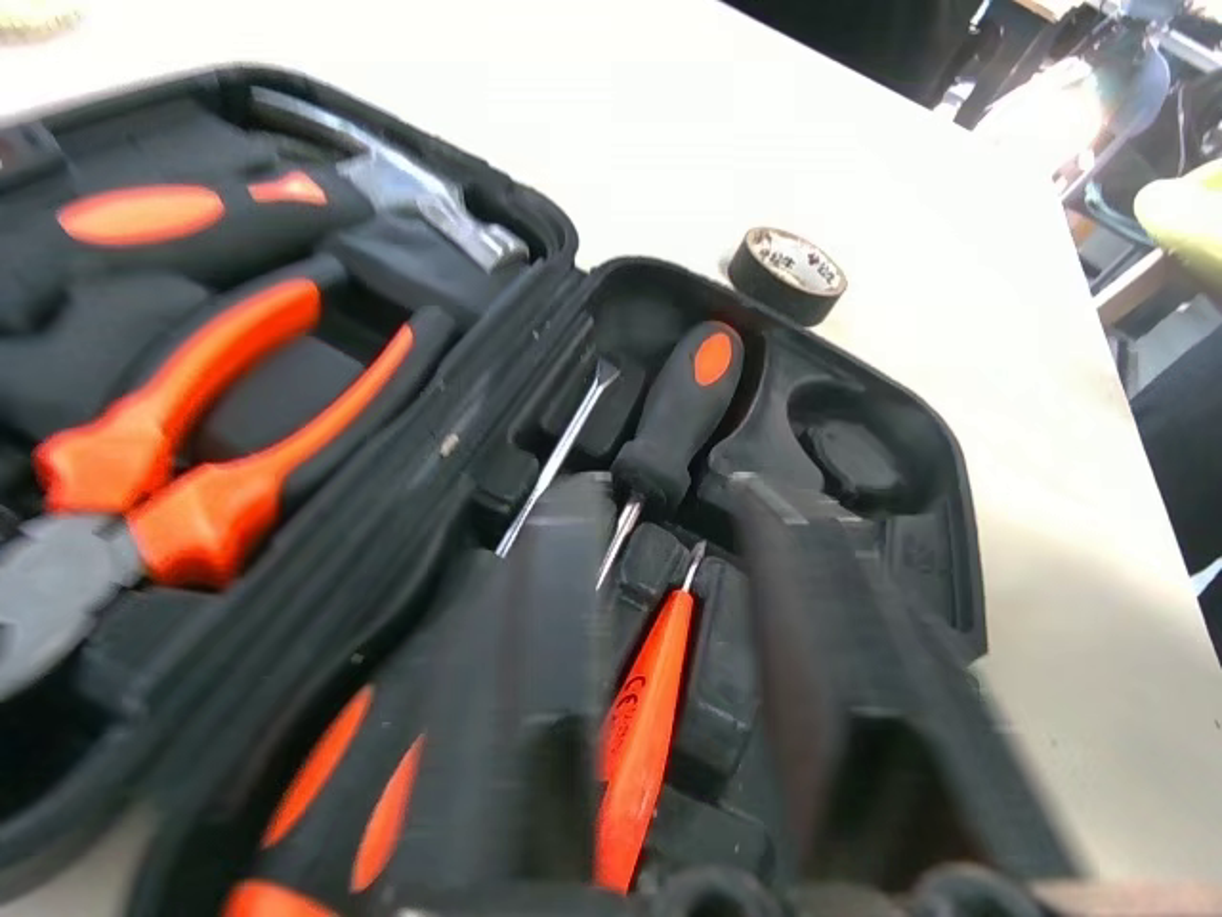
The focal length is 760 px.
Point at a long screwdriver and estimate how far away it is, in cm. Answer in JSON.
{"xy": [701, 371], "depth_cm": 23.3}
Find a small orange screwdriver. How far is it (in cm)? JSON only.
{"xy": [638, 726], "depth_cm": 14.7}
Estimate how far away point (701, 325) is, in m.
0.25
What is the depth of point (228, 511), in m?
0.14
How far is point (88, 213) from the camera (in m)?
0.18
